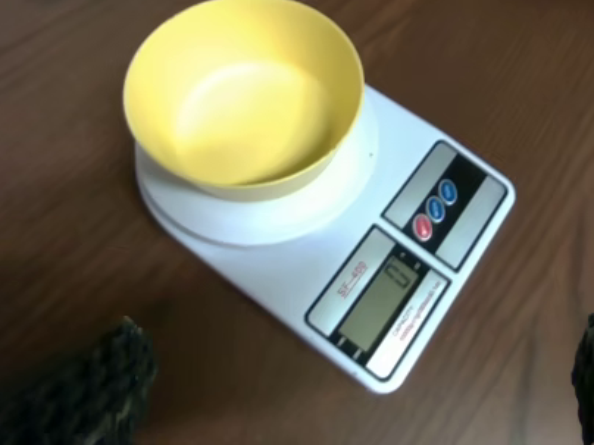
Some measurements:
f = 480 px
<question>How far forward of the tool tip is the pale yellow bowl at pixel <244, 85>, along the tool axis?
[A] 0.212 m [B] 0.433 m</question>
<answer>[A] 0.212 m</answer>
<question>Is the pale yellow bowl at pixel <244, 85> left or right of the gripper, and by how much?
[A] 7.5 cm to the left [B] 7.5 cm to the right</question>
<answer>[A] 7.5 cm to the left</answer>
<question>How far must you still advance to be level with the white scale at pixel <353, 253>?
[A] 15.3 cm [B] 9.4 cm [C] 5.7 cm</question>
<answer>[A] 15.3 cm</answer>
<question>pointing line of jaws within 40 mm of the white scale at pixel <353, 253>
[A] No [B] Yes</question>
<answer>[A] No</answer>
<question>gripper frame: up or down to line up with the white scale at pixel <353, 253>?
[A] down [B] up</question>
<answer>[A] down</answer>
